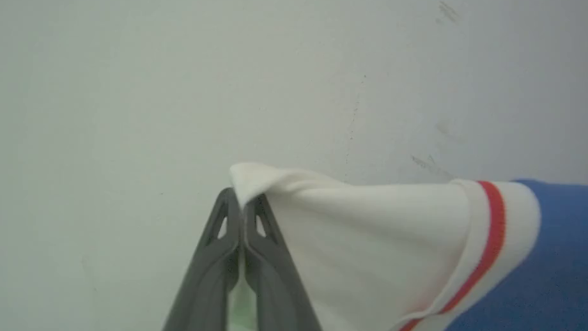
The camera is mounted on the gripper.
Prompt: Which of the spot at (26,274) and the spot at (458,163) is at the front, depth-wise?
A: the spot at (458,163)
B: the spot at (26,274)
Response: A: the spot at (458,163)

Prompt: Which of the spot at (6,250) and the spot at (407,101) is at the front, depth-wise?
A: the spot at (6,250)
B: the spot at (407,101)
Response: B: the spot at (407,101)

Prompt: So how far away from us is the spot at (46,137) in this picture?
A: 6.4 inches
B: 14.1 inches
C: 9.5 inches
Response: C: 9.5 inches

